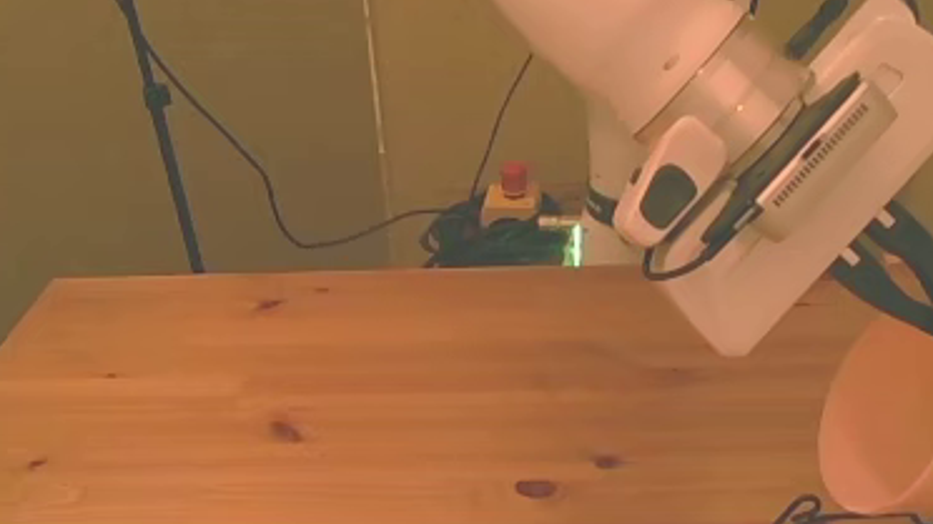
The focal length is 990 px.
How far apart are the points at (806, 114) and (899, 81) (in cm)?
5.2
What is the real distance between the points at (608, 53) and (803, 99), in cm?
10.8
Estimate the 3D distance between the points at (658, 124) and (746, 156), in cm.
4.9
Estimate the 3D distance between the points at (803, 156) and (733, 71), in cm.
6.7
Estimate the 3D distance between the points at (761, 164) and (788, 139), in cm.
1.8
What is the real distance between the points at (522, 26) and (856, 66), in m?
0.174
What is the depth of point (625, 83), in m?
0.508
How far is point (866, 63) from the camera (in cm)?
51.4
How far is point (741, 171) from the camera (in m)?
0.523
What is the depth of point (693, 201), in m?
0.511
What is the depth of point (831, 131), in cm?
52.2
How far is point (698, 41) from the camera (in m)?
0.491
